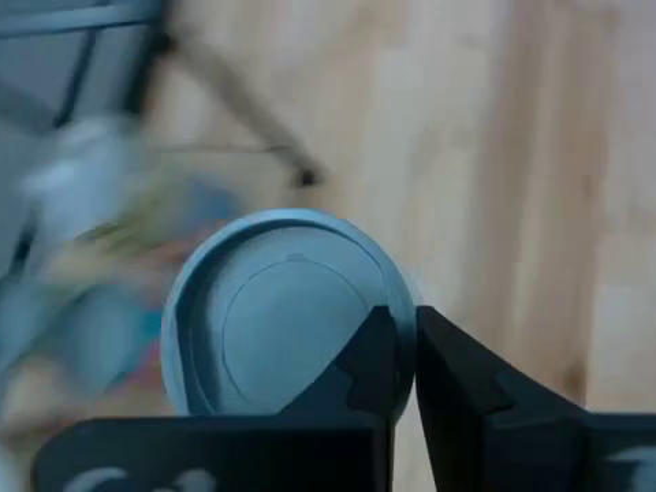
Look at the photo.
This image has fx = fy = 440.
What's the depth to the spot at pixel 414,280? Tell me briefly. In this image, the depth of the spot at pixel 414,280 is roughly 29.6 cm.
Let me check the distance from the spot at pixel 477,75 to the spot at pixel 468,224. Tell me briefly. Going straight from the spot at pixel 477,75 to the spot at pixel 468,224 covers 11.3 cm.
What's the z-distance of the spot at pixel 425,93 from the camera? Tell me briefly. The estimated depth of the spot at pixel 425,93 from the camera is 32.6 cm.
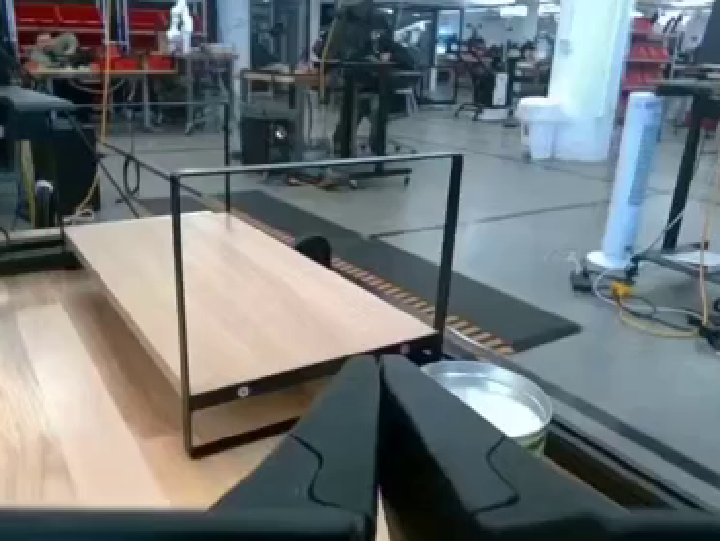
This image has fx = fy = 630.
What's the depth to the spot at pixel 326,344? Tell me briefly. In this image, the depth of the spot at pixel 326,344 is roughly 45.6 cm.
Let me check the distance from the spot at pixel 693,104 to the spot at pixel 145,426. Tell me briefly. Going straight from the spot at pixel 693,104 to the spot at pixel 145,426 covers 295.1 cm.
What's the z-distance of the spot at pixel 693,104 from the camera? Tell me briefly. The estimated depth of the spot at pixel 693,104 from the camera is 278.9 cm.
